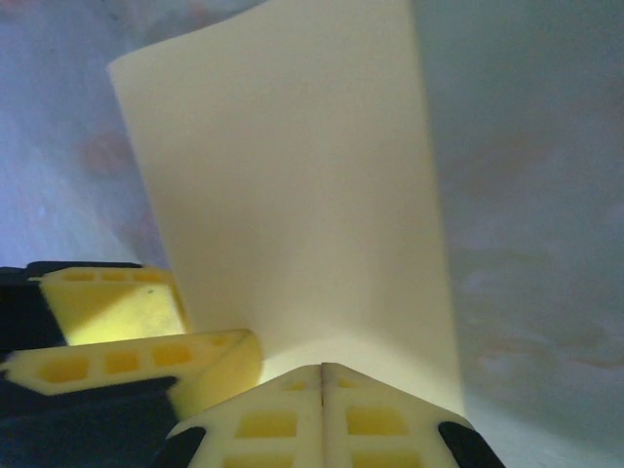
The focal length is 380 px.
Question: Give me the range from the camera to the spot at pixel 333,74.
Answer: 8.6 cm

Question: Estimate the camera's range to the spot at pixel 416,417.
Answer: 6.5 cm

Question: What's the distance from my viewpoint to the spot at pixel 146,99?
Answer: 13.9 cm

Question: Report the depth value at the spot at pixel 167,114.
Answer: 13.3 cm

Question: From this vantage point, how far off is the spot at pixel 501,136?
Answer: 6.8 cm

Question: What's the distance to the spot at pixel 187,150 from the camera position?
Answer: 13.3 cm

